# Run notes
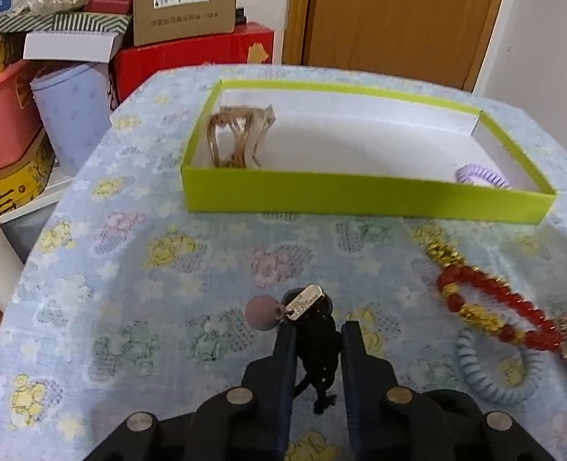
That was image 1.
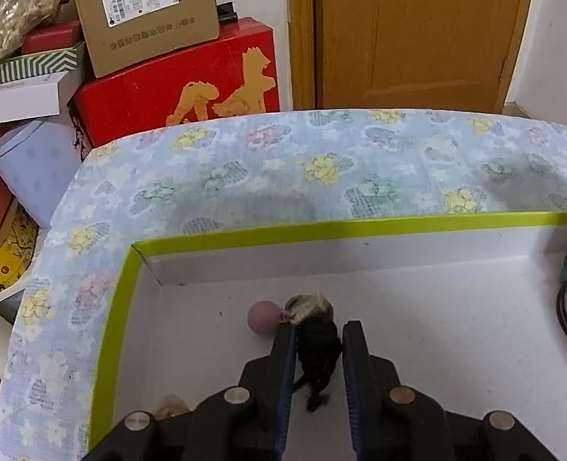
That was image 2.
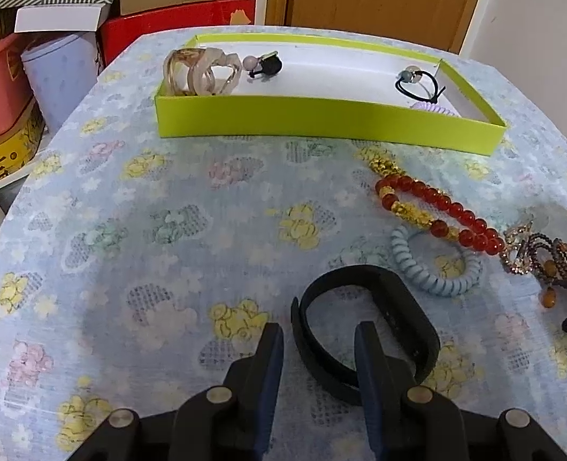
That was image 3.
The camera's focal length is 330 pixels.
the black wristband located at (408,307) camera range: 0.14 meters
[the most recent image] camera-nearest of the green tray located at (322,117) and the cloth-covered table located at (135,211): The cloth-covered table
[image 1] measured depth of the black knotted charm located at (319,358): 0.12 meters
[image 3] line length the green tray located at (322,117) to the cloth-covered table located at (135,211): 0.14 meters
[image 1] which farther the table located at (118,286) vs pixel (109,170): Pixel (109,170)
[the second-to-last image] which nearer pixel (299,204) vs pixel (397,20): Pixel (299,204)
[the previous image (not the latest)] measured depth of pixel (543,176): 0.20 meters
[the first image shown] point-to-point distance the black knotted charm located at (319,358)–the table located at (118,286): 0.11 meters
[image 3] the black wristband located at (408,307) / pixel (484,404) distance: 0.06 meters
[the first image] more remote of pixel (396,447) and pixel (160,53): Pixel (160,53)
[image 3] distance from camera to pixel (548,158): 0.27 meters
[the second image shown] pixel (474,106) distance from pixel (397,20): 0.56 meters
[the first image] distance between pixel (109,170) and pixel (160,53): 0.56 meters
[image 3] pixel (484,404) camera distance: 0.11 meters
